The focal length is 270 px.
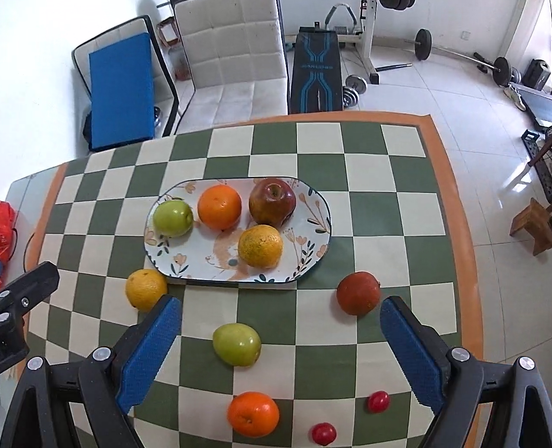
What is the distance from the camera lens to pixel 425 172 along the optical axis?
40.7 centimetres

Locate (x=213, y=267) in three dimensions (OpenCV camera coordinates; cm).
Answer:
(-8.7, 6.1, 36.5)

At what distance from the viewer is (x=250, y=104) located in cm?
94.1

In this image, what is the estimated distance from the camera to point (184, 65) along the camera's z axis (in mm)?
1718

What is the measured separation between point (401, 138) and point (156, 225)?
44.3 centimetres

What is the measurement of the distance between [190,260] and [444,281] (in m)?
0.38

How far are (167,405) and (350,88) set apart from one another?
1612 mm

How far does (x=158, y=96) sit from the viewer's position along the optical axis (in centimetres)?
99.5

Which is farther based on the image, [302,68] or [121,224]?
[302,68]

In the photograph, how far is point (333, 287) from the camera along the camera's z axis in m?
0.35

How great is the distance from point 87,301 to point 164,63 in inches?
38.29

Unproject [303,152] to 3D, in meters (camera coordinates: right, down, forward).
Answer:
(0.048, -0.123, 0.445)

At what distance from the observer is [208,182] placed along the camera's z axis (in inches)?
15.98

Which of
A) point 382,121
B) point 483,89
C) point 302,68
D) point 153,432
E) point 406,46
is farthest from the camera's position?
point 406,46

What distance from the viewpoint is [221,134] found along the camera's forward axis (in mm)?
480

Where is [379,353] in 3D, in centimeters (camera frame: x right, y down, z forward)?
(13.6, 17.1, 30.5)

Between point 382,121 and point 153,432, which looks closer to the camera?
point 153,432

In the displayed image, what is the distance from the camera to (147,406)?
0.967ft

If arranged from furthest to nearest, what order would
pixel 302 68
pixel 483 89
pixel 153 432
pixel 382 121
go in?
pixel 483 89 → pixel 302 68 → pixel 382 121 → pixel 153 432

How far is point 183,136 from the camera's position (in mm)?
492

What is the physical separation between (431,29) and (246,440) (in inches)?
106.48

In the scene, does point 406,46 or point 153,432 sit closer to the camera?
point 153,432

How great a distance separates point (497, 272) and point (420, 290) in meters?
1.11
